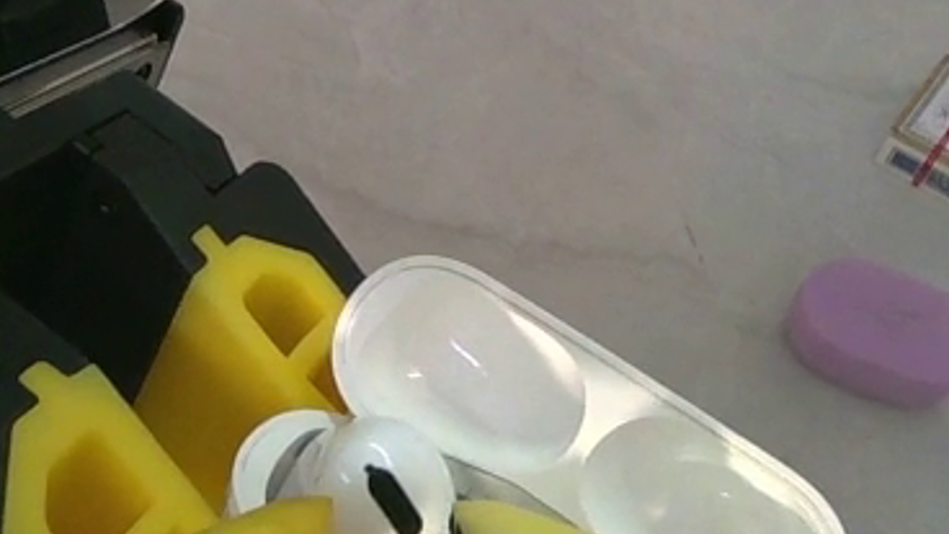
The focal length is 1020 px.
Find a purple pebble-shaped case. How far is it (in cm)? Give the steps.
Position in the image: (883, 331)
Endpoints: (859, 393), (911, 275)
Apparent size = √((911 - 859)² + (393 - 275)²) = 129 px
True size ≈ 4.5 cm
Distance from the camera = focal length · true size / apparent size = 1020 · 4.5 / 129 = 35.6 cm
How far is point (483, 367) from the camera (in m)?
0.11
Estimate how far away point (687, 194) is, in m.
0.41
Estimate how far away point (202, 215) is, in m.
0.12
